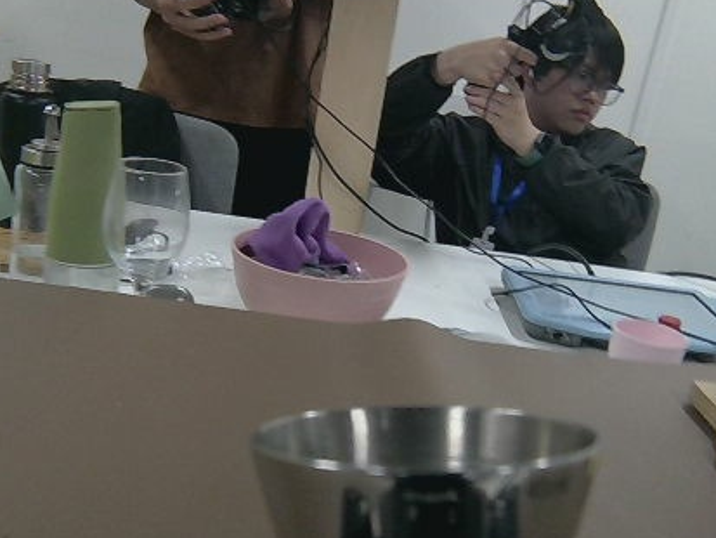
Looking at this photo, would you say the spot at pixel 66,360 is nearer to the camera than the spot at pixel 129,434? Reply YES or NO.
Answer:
NO.
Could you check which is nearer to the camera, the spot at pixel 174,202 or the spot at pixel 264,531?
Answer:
The spot at pixel 264,531.
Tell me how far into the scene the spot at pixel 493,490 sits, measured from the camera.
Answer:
~13.4 cm.
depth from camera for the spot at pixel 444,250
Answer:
~113.9 cm.
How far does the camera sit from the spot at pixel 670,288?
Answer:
~106.7 cm.
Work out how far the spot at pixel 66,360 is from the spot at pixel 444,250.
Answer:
~70.6 cm.
